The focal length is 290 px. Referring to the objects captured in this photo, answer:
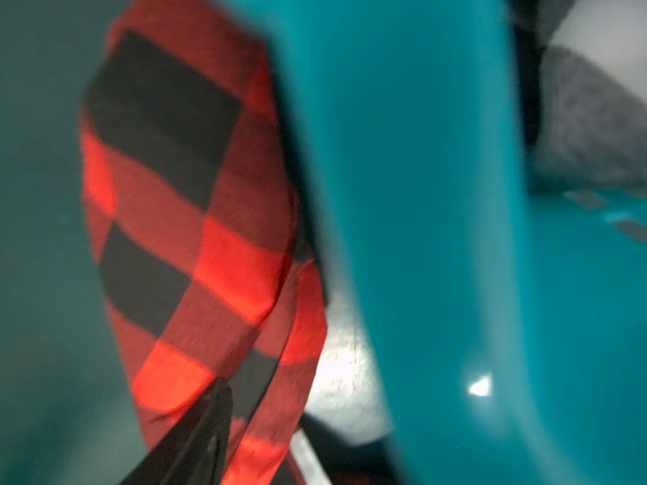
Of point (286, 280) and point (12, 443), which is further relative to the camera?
point (12, 443)

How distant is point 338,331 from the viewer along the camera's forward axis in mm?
146

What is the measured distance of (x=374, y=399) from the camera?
0.516 ft

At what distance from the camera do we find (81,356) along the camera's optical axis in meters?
0.166

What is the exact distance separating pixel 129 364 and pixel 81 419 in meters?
0.090

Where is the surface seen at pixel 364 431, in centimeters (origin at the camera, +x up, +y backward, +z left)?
(-9.6, -16.5, -2.2)

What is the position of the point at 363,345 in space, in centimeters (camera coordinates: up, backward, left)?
(-4.7, -14.7, -2.0)

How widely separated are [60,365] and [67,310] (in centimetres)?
3.7

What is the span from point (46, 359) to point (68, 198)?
97mm

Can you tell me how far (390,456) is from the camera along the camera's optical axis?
0.554 ft

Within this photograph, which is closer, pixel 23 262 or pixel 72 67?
pixel 72 67

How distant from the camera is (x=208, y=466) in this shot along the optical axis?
0.078 m

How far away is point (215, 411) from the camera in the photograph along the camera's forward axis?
0.263ft

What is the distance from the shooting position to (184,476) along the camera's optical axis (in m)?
0.065

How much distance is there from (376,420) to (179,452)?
12.3 cm

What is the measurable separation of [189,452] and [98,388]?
15.1 centimetres

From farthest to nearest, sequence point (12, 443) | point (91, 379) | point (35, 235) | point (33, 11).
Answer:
point (12, 443), point (91, 379), point (35, 235), point (33, 11)

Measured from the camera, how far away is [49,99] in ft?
0.401

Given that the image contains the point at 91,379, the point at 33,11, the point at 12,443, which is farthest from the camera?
the point at 12,443

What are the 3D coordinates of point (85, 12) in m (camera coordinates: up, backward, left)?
(0.086, -0.111, 0.095)

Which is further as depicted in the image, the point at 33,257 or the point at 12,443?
the point at 12,443

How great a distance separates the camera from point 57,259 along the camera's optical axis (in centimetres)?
14.7

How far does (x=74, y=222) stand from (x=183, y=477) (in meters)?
0.132
